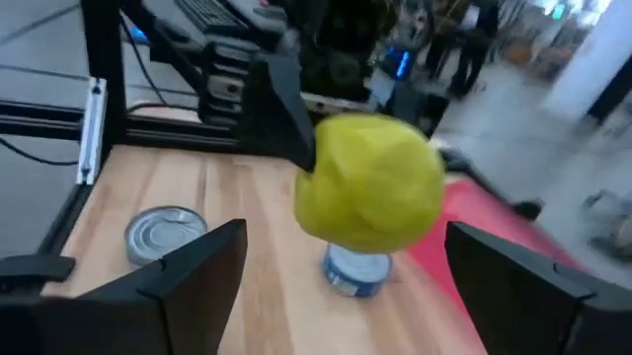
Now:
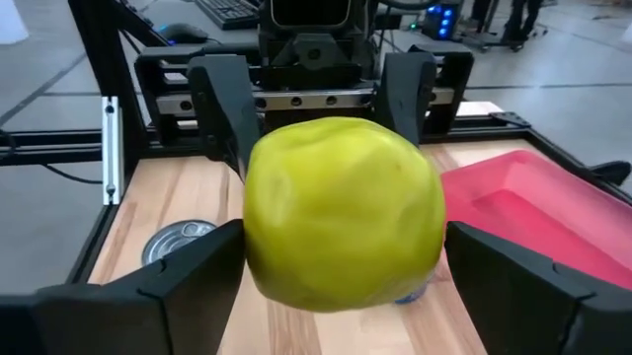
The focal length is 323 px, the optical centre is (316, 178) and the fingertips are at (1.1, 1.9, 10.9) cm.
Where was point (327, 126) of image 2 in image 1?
[372, 121]
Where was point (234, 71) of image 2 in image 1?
[288, 70]
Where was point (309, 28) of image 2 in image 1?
[340, 51]
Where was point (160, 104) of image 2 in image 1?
[211, 83]
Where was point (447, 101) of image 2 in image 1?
[426, 128]
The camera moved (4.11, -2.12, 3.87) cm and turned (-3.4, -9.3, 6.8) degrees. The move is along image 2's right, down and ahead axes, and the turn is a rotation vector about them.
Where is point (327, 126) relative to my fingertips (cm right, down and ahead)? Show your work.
Match in image 1: (372, 121)
Lens distortion: small
Corrected for the turn = (372, 121) rotated by (3.4, 9.3, -6.8) degrees = (420, 88)
Shift in x = 420 - 327 = 93 px
Pixels from centre = 420 - 316 = 104 px
Depth = (focal length * move right - pixels from centre * move ahead) / shift = (323 * 4.11 - 104 * 3.87) / 93 = (1327.53 - 402.48) / 93 = 925.05 / 93 = 9.9 cm
Right of the camera = (x - centre x) * depth / focal length = (327 - 316) * 9.9 / 323 = 0.3 cm
Down from the camera = (y - centre y) * depth / focal length = (126 - 178) * 9.9 / 323 = -1.6 cm
From the fingertips = (right, down, depth) - fingertips = (0.3, -1.6, 9.9) - (1.1, 1.9, 10.9) = (-0.8, -3.5, -1.0) cm
Between the fingers? no
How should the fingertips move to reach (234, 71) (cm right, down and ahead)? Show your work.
Match in image 1: (288, 70)
Lens distortion: small
Corrected for the turn = (288, 70) rotated by (3.4, 9.3, -6.8) degrees = (326, 50)
Shift in x = 326 - 234 = 92 px
Pixels from centre = 326 - 316 = 10 px
Depth = (focal length * move right - pixels from centre * move ahead) / shift = (323 * 4.11 - 10 * 3.87) / 92 = (1327.53 - 38.7) / 92 = 1288.83 / 92 = 14.0 cm
Right of the camera = (x - centre x) * depth / focal length = (234 - 316) * 14.0 / 323 = -3.6 cm
Down from the camera = (y - centre y) * depth / focal length = (71 - 178) * 14.0 / 323 = -4.6 cm
From the fingertips = (right, down, depth) - fingertips = (-3.6, -4.6, 14.0) - (1.1, 1.9, 10.9) = (-4.7, -6.5, 3.1) cm
Between the fingers? no
